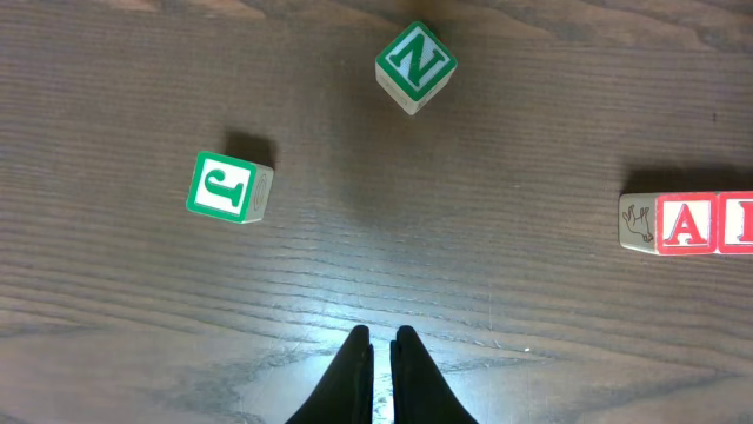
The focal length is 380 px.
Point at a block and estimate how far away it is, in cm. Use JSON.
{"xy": [417, 64], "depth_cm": 18.2}
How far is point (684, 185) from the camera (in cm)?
21.3
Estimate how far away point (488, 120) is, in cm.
21.3
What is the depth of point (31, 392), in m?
0.222
